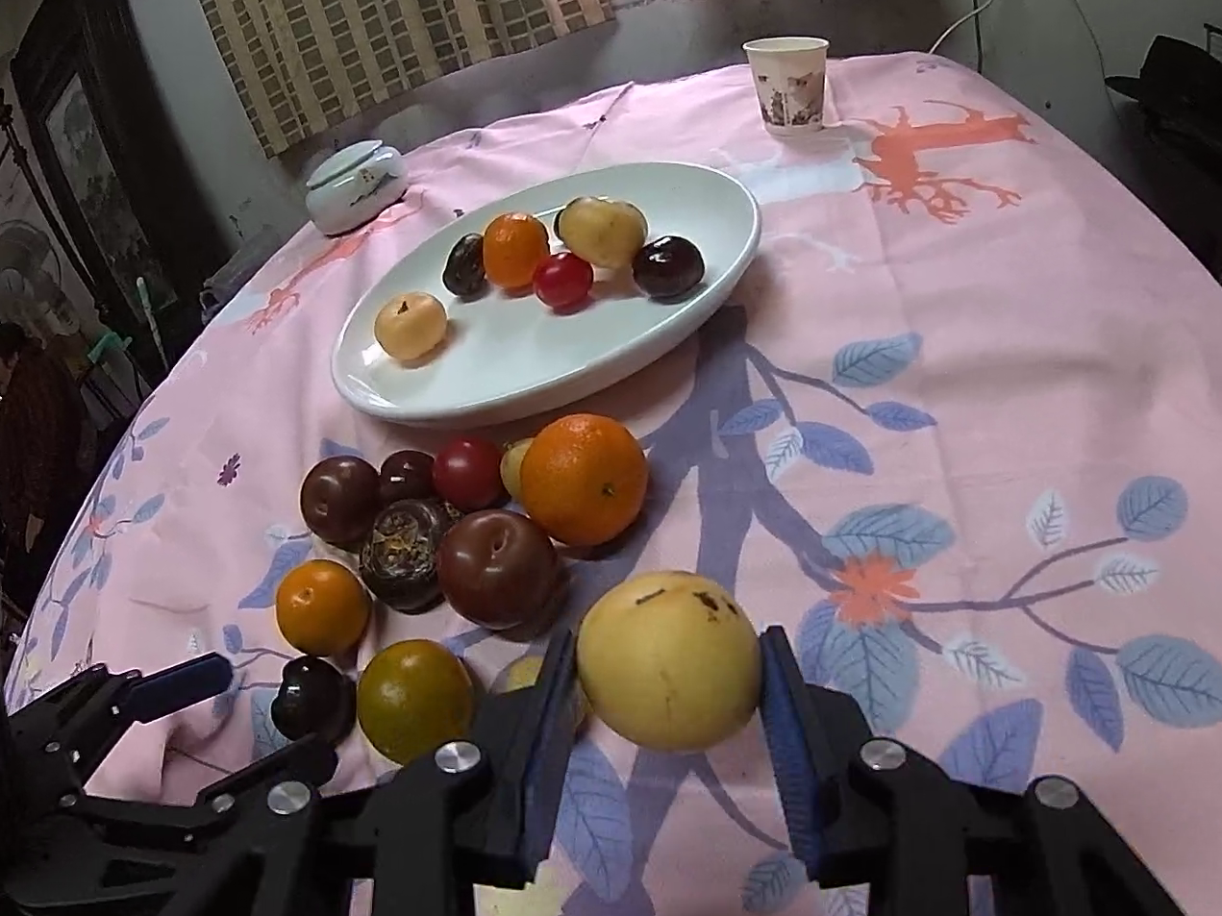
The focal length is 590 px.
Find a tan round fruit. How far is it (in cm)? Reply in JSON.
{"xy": [667, 646], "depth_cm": 10.6}
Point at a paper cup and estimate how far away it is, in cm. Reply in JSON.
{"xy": [785, 64], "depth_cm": 37.9}
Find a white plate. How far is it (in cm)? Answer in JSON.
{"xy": [512, 359], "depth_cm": 29.4}
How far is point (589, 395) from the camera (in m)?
0.27
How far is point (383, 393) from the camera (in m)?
0.29
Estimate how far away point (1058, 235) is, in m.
0.26
